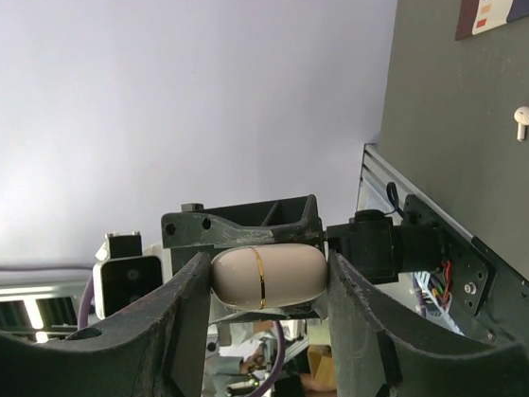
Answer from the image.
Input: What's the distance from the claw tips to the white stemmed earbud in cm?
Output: 30.6cm
